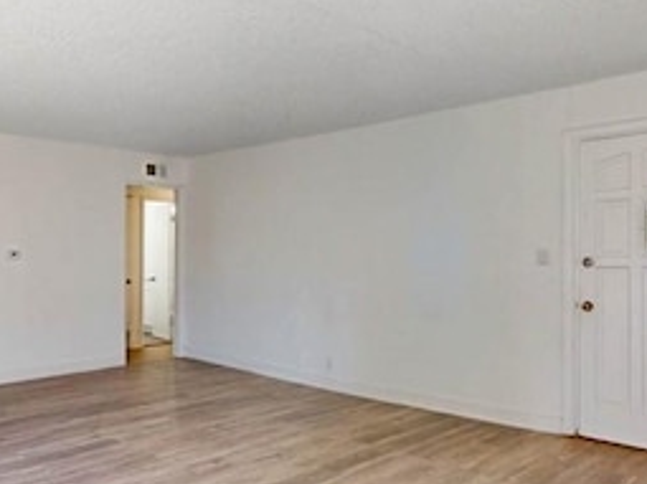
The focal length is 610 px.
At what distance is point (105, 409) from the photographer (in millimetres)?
4606

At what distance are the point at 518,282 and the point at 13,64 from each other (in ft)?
12.6

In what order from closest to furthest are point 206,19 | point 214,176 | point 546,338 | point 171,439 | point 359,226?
point 206,19 → point 171,439 → point 546,338 → point 359,226 → point 214,176

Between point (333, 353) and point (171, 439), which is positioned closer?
point (171, 439)

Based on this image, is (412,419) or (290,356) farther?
(290,356)

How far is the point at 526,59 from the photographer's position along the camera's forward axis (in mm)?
3998

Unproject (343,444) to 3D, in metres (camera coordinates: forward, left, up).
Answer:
(4.11, -0.09, -1.35)

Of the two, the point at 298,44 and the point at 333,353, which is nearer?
the point at 298,44

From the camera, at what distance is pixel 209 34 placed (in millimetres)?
3169

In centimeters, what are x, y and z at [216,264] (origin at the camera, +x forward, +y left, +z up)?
(692, 129, -27)

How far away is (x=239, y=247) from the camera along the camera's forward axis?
6.70m

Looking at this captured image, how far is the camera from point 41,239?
18.7ft

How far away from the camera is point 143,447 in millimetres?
3733

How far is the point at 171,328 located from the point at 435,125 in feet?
14.9

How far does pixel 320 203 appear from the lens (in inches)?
237

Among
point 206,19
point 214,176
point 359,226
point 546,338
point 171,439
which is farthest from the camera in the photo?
point 214,176

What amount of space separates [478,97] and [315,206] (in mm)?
1838

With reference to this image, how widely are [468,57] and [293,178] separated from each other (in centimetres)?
267

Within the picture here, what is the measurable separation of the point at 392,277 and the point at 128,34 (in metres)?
3.23

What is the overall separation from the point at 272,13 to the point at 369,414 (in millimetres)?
3244

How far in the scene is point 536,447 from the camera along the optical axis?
4.32 metres

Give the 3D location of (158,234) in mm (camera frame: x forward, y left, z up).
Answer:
(8840, 2538, 116)

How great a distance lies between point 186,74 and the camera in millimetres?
3842
